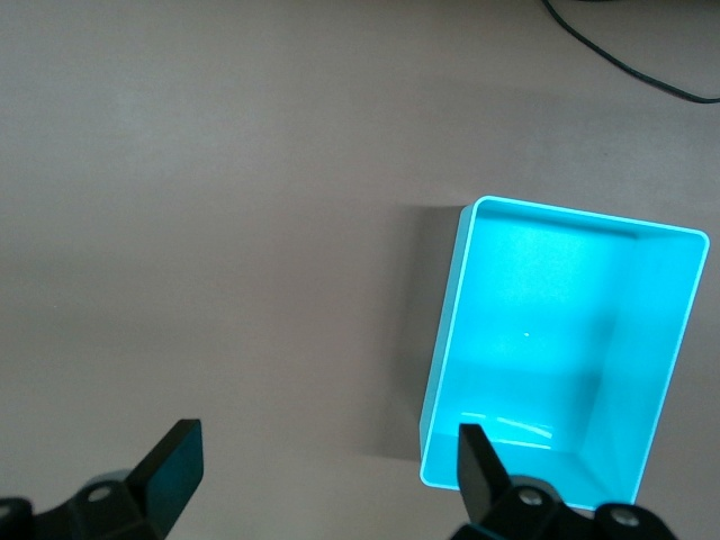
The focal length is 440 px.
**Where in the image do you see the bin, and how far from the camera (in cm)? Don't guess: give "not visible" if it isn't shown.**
441,350, 45cm

